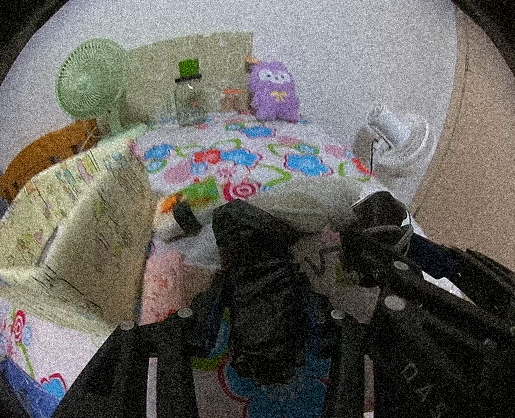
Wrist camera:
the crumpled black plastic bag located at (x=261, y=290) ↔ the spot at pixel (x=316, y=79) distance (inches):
28.4
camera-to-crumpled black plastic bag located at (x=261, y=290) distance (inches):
3.7
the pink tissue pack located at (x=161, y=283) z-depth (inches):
5.6
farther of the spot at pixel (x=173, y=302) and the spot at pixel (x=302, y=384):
spot at pixel (x=173, y=302)
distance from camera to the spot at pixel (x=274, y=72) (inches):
17.5
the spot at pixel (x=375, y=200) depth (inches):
4.3
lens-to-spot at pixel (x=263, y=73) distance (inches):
17.4
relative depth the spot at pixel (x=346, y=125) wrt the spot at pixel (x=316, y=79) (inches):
5.7
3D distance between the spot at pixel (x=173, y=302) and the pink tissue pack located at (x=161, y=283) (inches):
0.9
